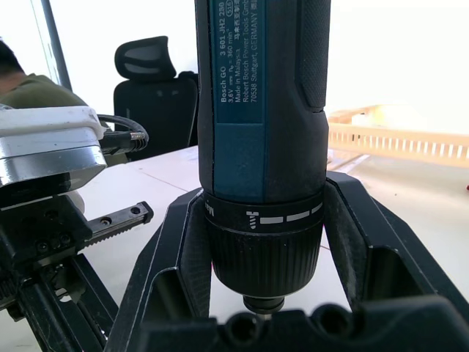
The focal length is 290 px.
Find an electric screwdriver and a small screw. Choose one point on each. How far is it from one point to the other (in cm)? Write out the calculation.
Electric screwdriver: at (264, 48), depth ~ 6.4 cm
Small screw: at (42, 247), depth ~ 12.6 cm
Difference in the image plane ~ 11.1 cm
Depth difference = 12.6 - 6.4 = 6.2 cm
Distance = sqrt(difference in the image plane**2 + depth difference**2) = sqrt(11.1**2 + 6.2**2) = 12.7 cm
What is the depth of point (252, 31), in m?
0.06
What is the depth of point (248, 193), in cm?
7.4
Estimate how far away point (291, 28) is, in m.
0.06
